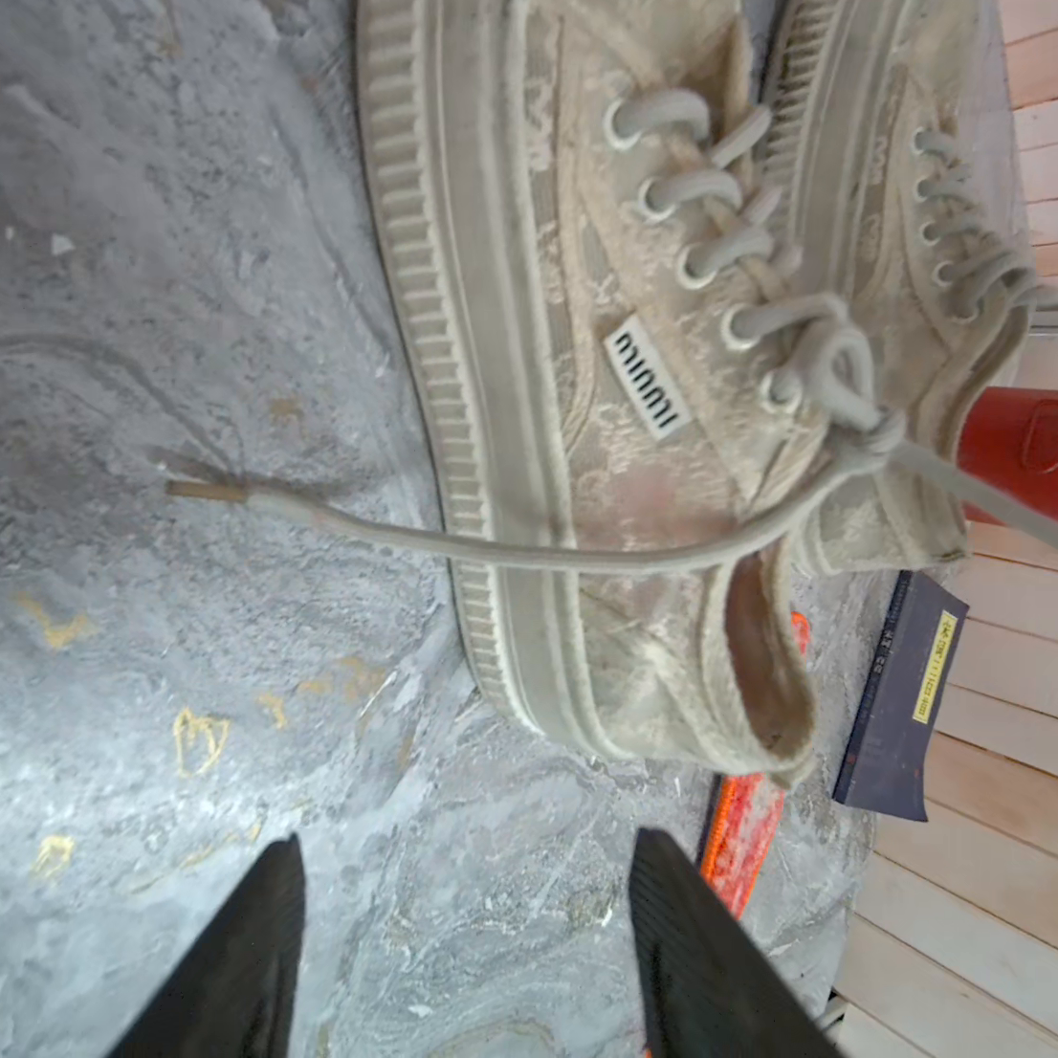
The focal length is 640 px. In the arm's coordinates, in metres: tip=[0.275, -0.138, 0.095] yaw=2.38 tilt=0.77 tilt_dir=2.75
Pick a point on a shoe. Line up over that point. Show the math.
Shoe: at (877, 47)
Where the gripper would land: (245, 668)
Offset right in the picture ≈ 0.218 m
Offset up in the picture ≈ 0.164 m
Picture right, in the arm's axes = (cos(yaw), sin(yaw)) = (cos(2.38), sin(2.38)) = (-0.724, 0.690)
Picture up, in the arm's axes = (-sin(yaw), cos(yaw)) = (-0.690, -0.724)
Move = offset right × picture right + offset up × picture up = 0.218 × (-0.724, 0.690) + 0.164 × (-0.690, -0.724) = (-0.271, 0.032) m
Target = tip + move = (0.275, -0.138) + (-0.271, 0.032) = (0.004, -0.106) m
Length of the move = √((-0.271)² + 0.032²) = 0.273 m
Lined up to begin with (within 0.02 m)? 0.273 ≥ 0.02, so no
